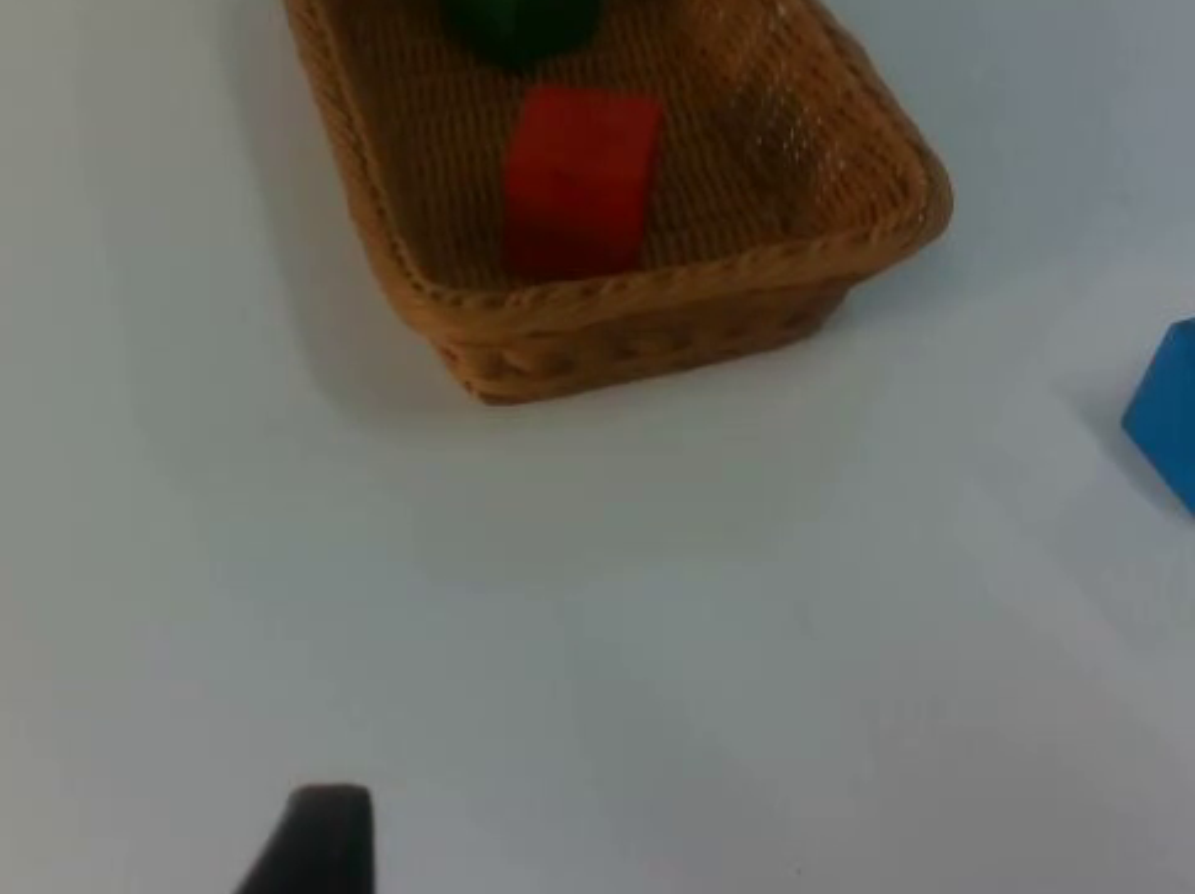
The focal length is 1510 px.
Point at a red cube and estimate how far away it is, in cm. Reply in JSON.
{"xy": [580, 176], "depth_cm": 51.7}
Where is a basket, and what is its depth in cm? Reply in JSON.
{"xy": [607, 321], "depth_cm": 48.2}
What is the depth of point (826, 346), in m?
0.550
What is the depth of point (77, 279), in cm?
57.9
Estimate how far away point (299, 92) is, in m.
0.653
